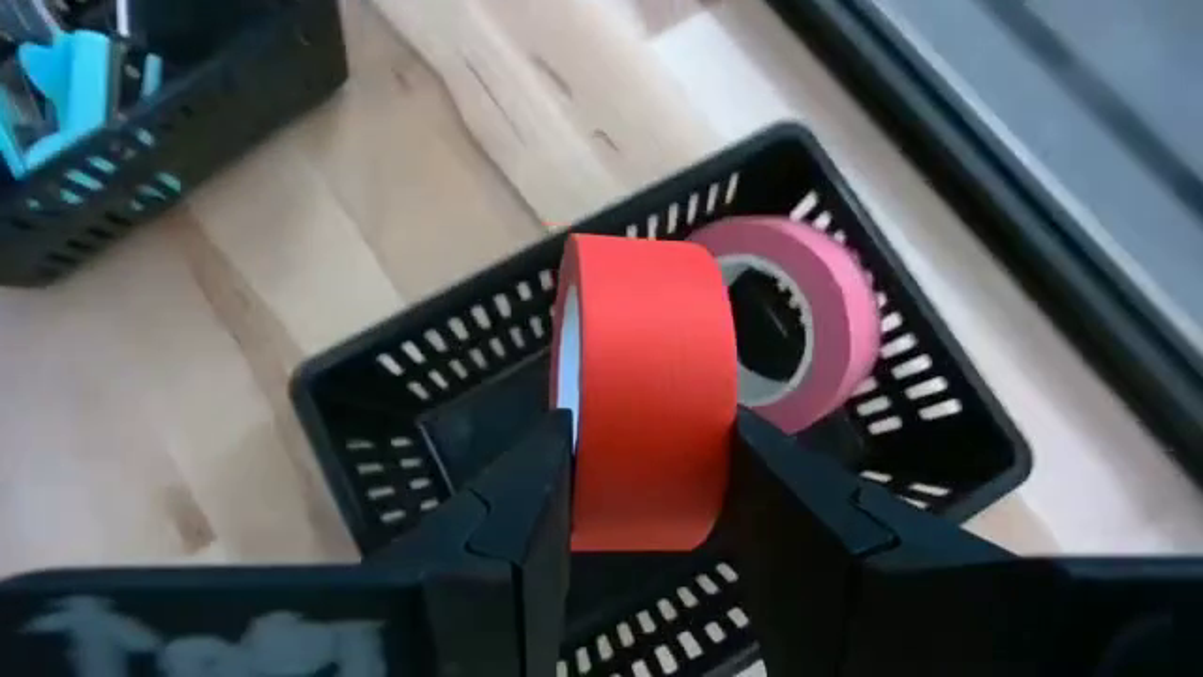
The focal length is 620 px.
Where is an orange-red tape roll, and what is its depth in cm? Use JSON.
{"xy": [645, 358], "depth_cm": 9.2}
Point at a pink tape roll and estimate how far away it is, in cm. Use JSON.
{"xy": [771, 245], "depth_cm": 16.3}
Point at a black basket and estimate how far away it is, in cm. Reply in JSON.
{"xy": [423, 393], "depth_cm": 19.7}
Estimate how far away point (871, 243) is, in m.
0.16
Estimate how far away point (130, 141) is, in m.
0.17
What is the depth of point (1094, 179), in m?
0.23
